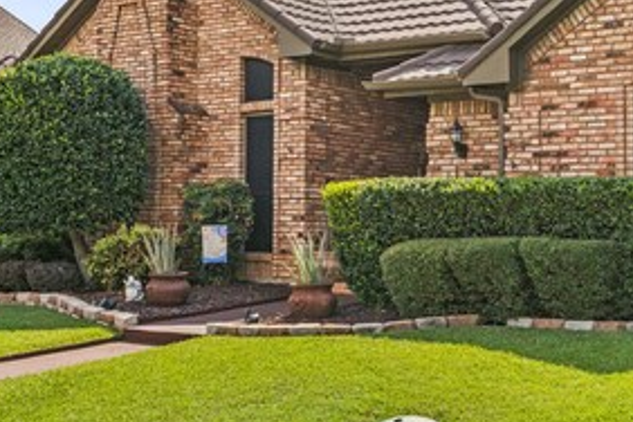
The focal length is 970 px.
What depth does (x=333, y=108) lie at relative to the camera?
634 inches

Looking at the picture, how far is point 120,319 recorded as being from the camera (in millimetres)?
12368

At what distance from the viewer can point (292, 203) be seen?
621 inches

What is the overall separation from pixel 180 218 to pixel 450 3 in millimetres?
5798

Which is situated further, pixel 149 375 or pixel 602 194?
pixel 602 194

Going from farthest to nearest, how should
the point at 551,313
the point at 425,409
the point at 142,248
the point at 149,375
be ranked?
the point at 142,248 → the point at 551,313 → the point at 149,375 → the point at 425,409

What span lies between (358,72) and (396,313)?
594 cm

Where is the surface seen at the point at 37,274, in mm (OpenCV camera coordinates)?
(-4287, 985, 15793)

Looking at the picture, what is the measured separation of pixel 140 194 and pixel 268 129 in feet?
8.02

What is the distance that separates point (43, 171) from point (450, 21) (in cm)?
683

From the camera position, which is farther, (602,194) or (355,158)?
(355,158)

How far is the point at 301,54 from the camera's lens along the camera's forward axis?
15.6m

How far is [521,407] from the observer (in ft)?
21.6

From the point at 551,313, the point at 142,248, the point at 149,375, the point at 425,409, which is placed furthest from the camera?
the point at 142,248

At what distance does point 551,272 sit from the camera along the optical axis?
9.96 meters

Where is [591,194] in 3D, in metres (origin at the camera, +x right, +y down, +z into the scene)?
(3.00, -0.18, 10.37)

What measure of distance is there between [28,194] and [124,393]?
28.4 feet

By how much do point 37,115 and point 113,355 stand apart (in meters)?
6.65

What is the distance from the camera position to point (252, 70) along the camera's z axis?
1694 cm

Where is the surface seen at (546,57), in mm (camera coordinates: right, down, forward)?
(2974, -1992, 12329)

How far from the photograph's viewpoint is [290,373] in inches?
322

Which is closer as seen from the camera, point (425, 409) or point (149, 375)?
point (425, 409)

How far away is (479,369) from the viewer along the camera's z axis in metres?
7.92
